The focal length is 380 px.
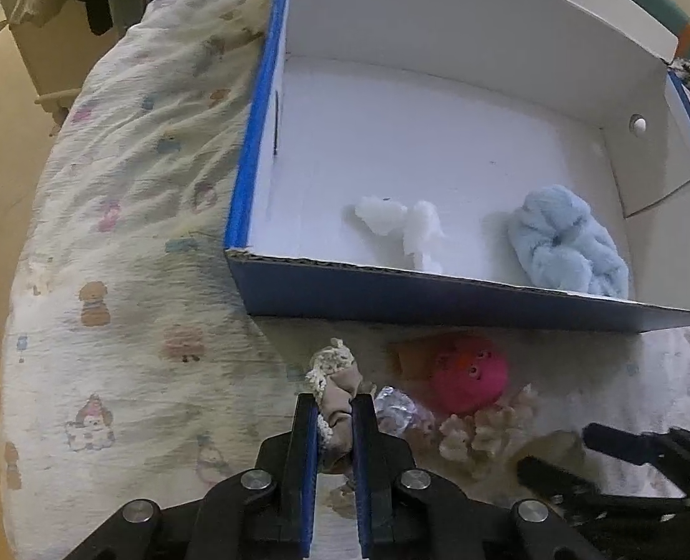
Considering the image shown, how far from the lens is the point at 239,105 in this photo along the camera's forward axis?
0.281m

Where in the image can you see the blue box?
[463, 309]

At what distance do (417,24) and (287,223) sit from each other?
187 millimetres

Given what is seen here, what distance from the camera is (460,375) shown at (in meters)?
0.192

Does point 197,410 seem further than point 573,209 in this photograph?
No

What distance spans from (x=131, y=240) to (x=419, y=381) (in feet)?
0.647

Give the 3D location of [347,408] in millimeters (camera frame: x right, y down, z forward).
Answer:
(1, 39, 111)

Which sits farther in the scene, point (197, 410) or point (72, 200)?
point (72, 200)

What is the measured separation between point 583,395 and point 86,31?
968 mm

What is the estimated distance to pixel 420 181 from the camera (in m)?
0.267

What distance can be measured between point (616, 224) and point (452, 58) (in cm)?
21.1

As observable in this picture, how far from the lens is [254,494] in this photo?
0.234ft

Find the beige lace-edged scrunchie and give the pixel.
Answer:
(334, 390)

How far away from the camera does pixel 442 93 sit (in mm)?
296

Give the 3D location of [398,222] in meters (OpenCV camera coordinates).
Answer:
(0.033, -0.036, 0.234)

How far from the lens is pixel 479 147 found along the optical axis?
286 mm

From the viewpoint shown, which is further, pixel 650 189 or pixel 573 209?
pixel 650 189

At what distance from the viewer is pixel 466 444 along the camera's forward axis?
7.33 inches

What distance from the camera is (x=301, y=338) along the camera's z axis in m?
0.215
